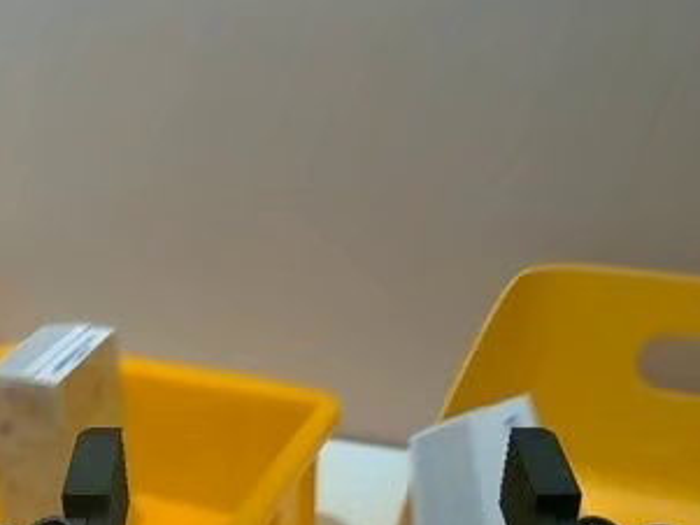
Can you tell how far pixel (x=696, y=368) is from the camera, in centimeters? ~47.9 centimeters.
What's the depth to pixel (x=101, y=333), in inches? ~14.9 inches.
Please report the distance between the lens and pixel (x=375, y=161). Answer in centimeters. ~48.1 centimeters.
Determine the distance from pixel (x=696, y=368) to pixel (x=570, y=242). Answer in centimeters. ~9.1 centimeters.
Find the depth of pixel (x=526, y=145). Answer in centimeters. ~46.4 centimeters.
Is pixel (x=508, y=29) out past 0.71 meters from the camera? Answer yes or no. No.
